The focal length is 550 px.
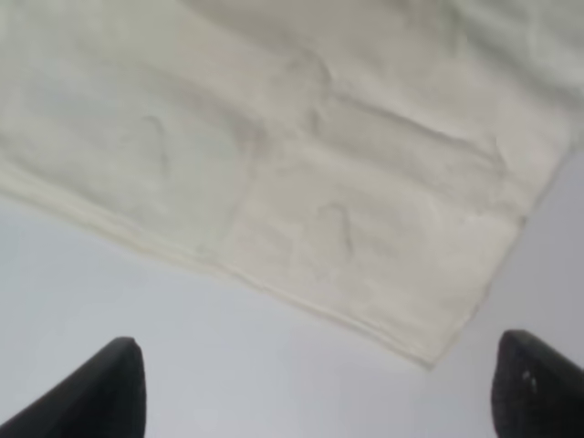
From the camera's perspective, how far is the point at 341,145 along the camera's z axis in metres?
0.24

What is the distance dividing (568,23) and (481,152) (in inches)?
2.47

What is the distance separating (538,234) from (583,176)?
0.03m

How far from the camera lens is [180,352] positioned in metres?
0.27

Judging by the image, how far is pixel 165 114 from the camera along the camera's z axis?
0.804 ft

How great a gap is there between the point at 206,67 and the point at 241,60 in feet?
0.05

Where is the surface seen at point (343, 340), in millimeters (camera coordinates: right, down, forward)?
(25, 60, 266)

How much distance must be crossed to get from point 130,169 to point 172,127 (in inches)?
1.16

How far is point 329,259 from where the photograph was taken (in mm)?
258

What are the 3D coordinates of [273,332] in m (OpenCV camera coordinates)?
(-0.009, 0.056, 0.267)

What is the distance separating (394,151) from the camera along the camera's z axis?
24.4 centimetres

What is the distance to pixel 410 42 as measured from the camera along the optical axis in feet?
0.76

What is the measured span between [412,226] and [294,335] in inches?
2.99

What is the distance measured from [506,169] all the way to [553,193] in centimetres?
2.5

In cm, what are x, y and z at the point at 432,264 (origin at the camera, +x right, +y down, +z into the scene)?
(6.5, 2.2, 25.5)

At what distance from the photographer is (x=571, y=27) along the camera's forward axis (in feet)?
0.76

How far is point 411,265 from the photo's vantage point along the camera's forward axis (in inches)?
10.08

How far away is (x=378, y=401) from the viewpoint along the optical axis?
273mm
